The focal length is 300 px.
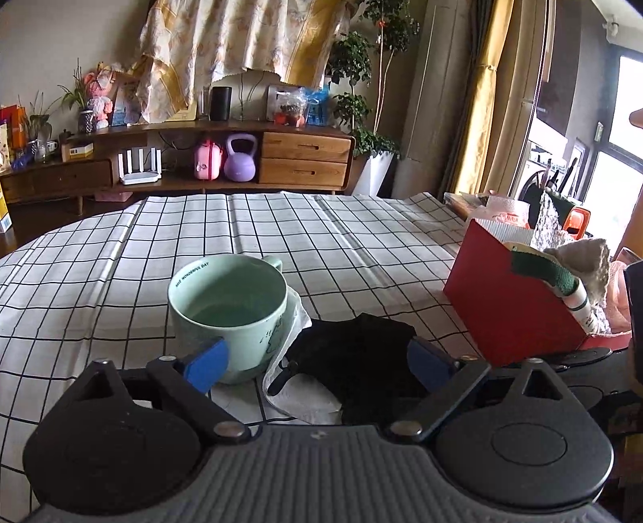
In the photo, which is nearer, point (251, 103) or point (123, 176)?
point (123, 176)

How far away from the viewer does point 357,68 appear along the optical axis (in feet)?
4.79

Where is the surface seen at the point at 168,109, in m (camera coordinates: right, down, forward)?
(-0.868, -0.868, 1.405)

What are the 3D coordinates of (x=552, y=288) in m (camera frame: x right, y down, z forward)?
(0.193, 0.021, 0.196)

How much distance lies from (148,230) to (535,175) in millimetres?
2229

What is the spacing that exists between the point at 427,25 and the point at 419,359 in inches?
80.43

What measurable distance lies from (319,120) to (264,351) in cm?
184.8

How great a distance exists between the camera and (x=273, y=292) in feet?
0.74

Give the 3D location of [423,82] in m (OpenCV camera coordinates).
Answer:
(0.620, -1.089, 1.526)

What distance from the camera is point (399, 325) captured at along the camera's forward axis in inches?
10.49

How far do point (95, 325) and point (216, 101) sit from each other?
1.65 m

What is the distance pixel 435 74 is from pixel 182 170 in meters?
1.62

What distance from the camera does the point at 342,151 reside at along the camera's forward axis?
1624mm

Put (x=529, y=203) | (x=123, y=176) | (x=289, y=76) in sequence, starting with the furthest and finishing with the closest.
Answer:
(x=289, y=76) → (x=123, y=176) → (x=529, y=203)

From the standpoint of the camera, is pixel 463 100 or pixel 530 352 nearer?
pixel 530 352

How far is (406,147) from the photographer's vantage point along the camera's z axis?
1.78 m

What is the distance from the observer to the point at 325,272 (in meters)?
0.37

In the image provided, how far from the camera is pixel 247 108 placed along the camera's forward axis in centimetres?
165.7

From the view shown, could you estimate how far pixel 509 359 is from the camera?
0.24 meters

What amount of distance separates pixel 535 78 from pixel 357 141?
3.967 ft

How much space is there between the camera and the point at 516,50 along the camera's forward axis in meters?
1.16

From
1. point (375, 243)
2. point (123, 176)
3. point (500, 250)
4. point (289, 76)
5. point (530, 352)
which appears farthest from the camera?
point (289, 76)

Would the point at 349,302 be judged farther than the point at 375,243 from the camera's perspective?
No
